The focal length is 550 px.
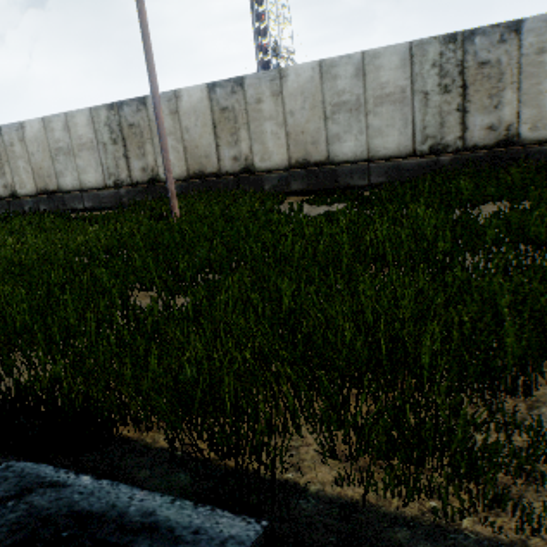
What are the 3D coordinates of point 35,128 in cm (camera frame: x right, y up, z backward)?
(-939, 568, -2086)

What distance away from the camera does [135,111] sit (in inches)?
748

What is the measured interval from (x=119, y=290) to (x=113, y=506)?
5.75 m

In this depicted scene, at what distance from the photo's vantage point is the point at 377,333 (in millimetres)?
5527

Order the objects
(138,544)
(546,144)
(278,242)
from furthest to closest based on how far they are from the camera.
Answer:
(546,144) > (278,242) > (138,544)

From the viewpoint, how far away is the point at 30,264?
37.7 ft

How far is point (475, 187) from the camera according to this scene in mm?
13345

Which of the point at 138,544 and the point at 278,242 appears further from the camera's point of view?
the point at 278,242

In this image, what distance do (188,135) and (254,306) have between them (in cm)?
1302

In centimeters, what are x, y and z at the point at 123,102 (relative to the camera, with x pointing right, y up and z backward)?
(-532, 595, -1907)

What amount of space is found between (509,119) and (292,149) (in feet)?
19.0

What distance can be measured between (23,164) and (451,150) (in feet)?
52.7

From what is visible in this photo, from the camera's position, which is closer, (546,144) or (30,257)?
(30,257)

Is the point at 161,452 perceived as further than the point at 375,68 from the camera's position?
No

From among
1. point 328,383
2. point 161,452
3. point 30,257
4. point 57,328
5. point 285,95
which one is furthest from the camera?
point 285,95

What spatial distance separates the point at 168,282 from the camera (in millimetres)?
8991

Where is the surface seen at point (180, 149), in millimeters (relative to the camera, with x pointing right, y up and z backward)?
(-3263, 4209, -18784)

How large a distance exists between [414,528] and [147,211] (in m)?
14.9

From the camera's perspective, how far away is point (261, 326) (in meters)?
5.87

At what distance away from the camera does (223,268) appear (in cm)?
957

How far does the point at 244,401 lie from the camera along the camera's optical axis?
14.7 ft

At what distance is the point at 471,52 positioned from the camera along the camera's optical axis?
15004mm

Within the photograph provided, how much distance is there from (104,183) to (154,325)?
15165 mm
